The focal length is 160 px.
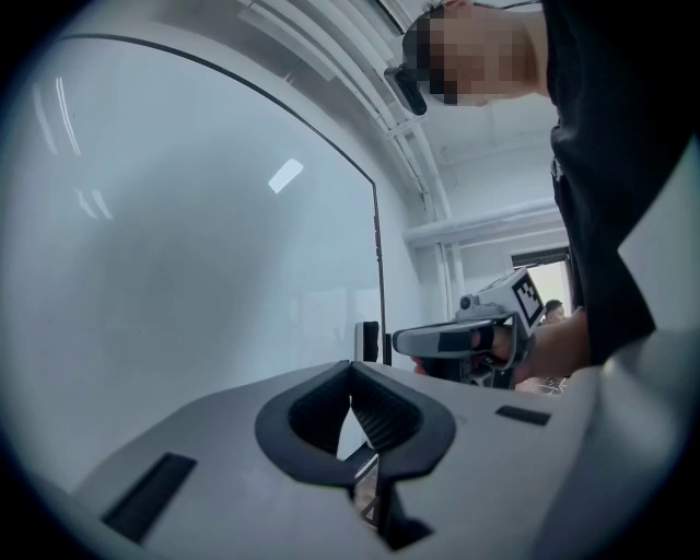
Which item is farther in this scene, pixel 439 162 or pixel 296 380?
pixel 439 162

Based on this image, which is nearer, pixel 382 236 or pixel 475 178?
pixel 382 236

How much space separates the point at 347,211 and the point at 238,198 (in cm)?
29.0

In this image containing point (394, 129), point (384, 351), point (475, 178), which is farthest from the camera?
point (475, 178)

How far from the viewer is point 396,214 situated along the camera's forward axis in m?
1.707

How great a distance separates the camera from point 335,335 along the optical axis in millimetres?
348

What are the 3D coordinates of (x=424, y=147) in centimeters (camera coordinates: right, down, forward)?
(75.5, -134.3, 131.1)

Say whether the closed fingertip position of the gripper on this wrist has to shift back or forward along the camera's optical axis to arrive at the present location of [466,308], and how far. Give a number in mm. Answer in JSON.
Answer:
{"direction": "forward", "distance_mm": 90}

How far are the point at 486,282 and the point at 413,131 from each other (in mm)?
1780

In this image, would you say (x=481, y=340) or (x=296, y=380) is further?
(x=481, y=340)

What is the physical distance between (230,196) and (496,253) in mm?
2356

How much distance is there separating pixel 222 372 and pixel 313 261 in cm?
24.4

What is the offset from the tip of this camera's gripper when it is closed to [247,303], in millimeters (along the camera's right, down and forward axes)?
(-157, -19, 108)

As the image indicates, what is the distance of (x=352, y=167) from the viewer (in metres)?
0.505

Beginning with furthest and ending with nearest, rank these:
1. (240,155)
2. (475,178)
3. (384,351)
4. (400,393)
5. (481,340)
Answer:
(475,178), (384,351), (240,155), (481,340), (400,393)

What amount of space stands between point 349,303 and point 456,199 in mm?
2148

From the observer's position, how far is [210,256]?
7.22 inches

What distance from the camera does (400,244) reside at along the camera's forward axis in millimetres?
1675

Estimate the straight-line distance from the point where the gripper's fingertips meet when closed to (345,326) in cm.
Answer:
27.1

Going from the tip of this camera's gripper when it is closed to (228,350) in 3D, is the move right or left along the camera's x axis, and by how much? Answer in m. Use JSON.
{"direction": "left", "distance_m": 0.174}

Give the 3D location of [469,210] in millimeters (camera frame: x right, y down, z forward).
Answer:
(1431, -834, 1633)

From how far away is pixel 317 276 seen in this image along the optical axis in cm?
33.2

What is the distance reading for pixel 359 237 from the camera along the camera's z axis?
0.473 metres

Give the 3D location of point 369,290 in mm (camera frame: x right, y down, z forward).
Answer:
(56, 30, 477)

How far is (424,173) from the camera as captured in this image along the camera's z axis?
1.728m

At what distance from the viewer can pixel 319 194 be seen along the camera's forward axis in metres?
0.365

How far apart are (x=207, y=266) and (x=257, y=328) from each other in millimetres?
114
